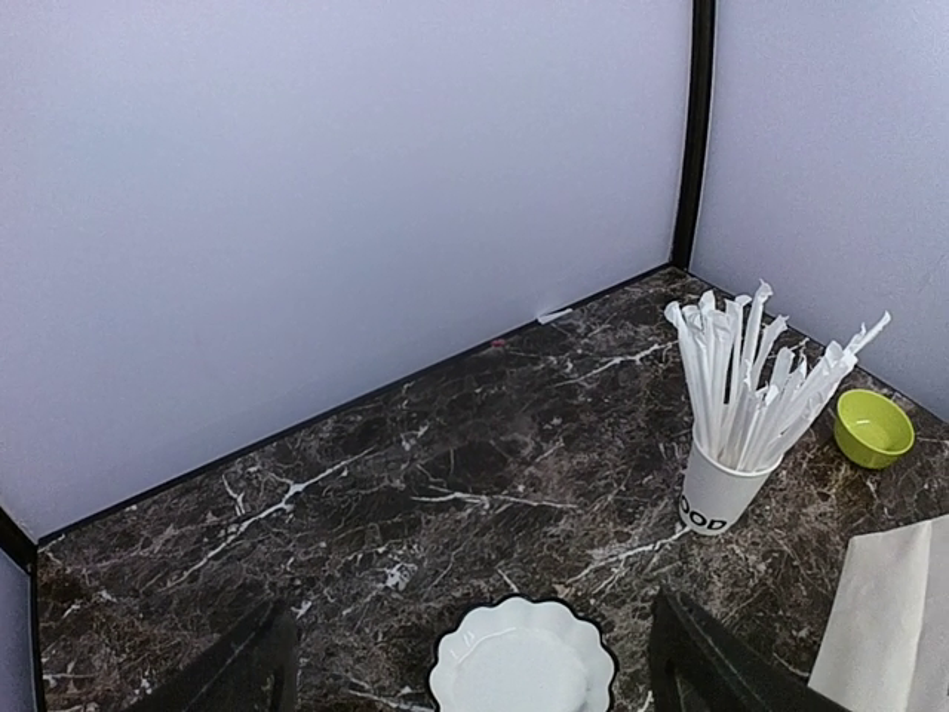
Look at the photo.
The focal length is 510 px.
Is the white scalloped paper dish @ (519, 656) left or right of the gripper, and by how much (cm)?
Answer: Right 4.3 cm.
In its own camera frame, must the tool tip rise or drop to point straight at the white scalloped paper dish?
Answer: Down.
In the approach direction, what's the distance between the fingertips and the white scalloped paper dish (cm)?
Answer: Approximately 16.8 cm.
